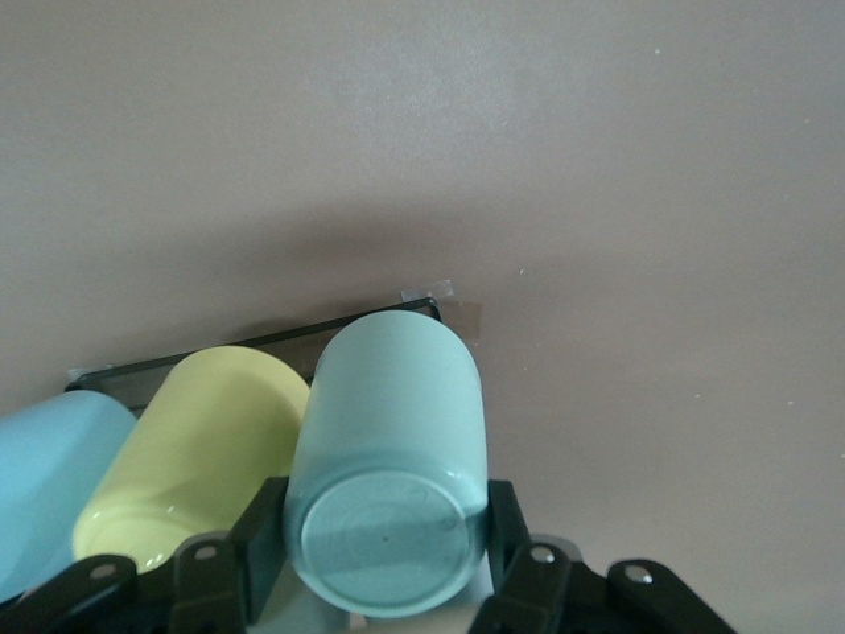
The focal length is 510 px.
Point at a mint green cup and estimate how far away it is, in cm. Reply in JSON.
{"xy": [386, 462], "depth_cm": 12.6}
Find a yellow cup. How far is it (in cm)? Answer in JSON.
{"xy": [200, 456], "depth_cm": 16.5}
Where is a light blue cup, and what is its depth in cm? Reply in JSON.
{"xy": [53, 462], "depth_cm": 19.1}
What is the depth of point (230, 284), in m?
0.29
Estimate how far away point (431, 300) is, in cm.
30.4
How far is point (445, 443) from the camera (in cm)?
13.6
